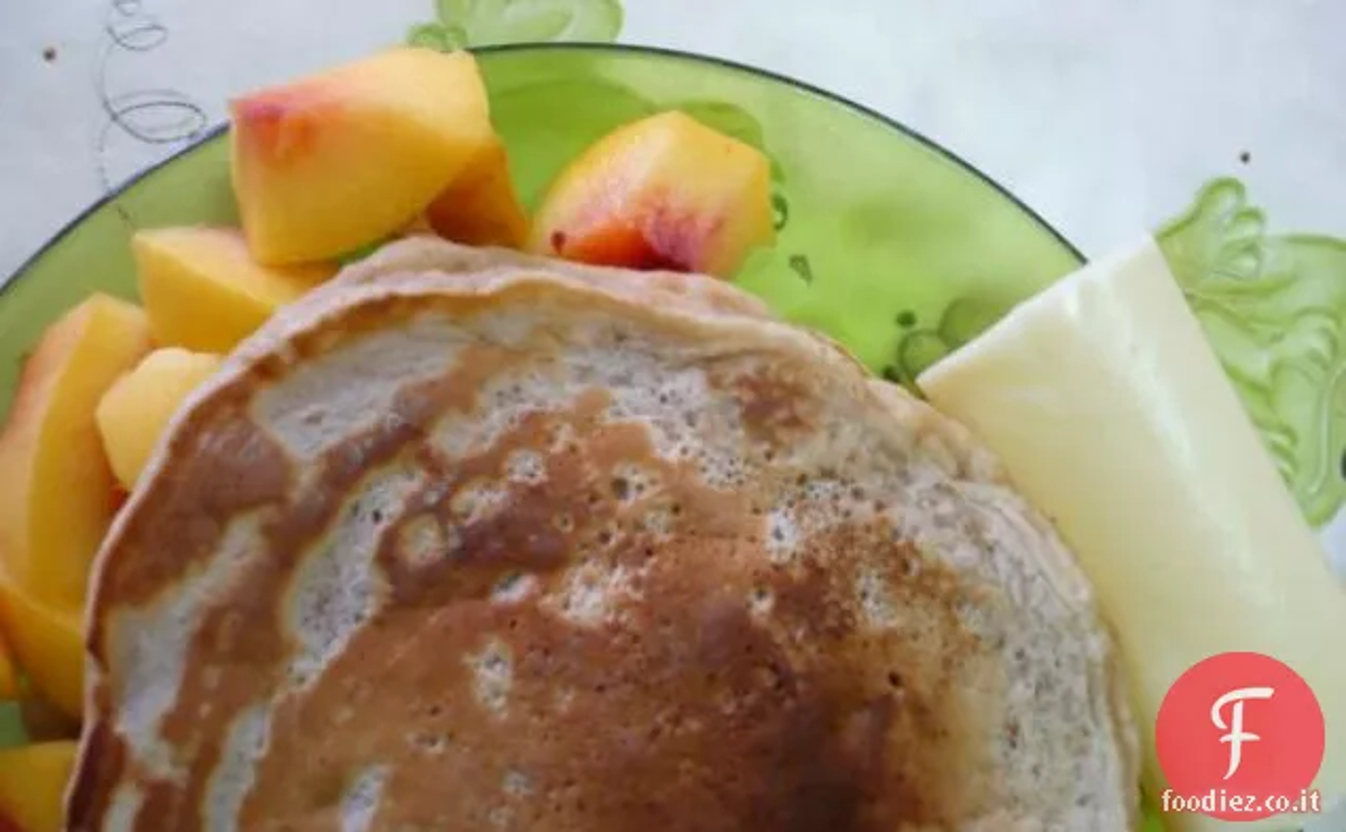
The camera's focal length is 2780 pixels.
Input: Depth of the fresh peach wedge at (354, 151) from the viewer?
Output: The z-distance from the camera to the fresh peach wedge at (354, 151) is 0.404 m.
Input: Sanity check: how long is the fresh peach wedge at (354, 151) really?
Output: The true length of the fresh peach wedge at (354, 151), not its pixel size, is 0.040 m.
